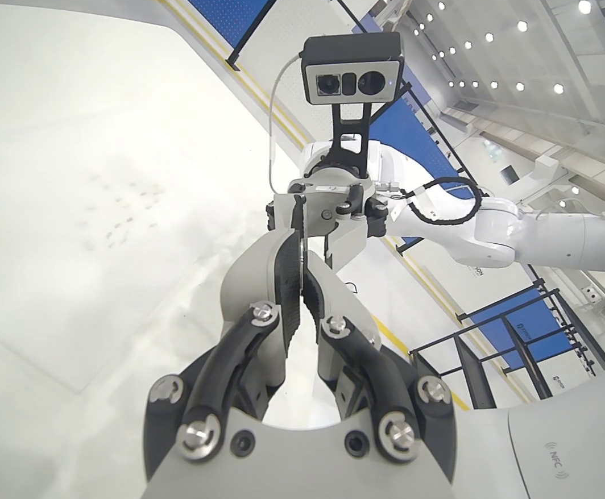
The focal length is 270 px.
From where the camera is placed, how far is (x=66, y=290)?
20.3 cm

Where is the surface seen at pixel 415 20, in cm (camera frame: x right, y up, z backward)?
(246.5, 500.0, -570.6)

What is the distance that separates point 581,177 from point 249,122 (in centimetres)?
656.4

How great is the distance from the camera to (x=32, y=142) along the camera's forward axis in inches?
9.33

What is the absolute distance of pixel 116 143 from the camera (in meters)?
0.311

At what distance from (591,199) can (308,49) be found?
22.400ft

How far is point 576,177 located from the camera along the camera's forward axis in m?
4.634

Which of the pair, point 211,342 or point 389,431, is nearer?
point 389,431

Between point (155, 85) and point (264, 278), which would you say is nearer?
point (264, 278)

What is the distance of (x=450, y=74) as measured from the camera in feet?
20.101

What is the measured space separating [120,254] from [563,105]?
7.287 meters

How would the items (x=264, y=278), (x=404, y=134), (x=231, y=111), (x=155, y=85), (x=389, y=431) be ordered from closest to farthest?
(x=389, y=431)
(x=264, y=278)
(x=155, y=85)
(x=231, y=111)
(x=404, y=134)

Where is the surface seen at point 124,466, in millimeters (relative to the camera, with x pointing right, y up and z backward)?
(-123, -150, -174)

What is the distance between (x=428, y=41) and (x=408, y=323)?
6553mm

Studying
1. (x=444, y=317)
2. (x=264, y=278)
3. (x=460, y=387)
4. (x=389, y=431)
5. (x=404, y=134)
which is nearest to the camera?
(x=389, y=431)

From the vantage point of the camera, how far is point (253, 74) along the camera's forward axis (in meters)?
2.762

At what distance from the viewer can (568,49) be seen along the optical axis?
3760 millimetres

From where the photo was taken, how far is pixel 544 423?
0.290m

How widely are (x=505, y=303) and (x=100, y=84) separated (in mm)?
4248

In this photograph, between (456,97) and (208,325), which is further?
(456,97)

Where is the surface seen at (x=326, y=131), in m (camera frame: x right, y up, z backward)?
(0.258, 1.292, -2.972)

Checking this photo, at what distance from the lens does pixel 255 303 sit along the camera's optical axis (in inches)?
3.42

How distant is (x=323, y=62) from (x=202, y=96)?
44.9cm
